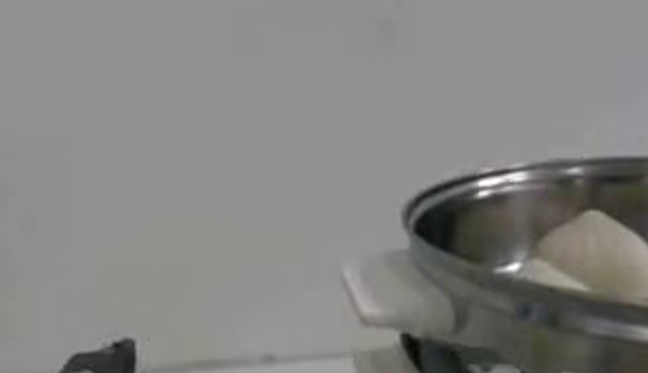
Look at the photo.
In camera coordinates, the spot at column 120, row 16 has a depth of 63.3 centimeters.
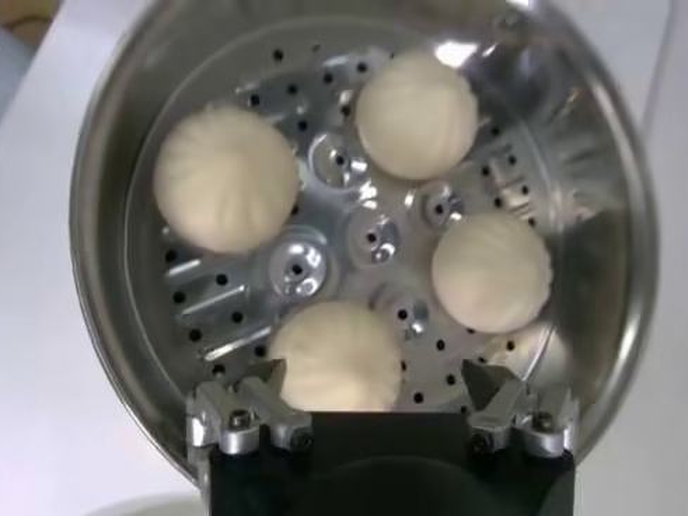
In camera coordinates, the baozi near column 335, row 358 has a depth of 25.2 centimeters.
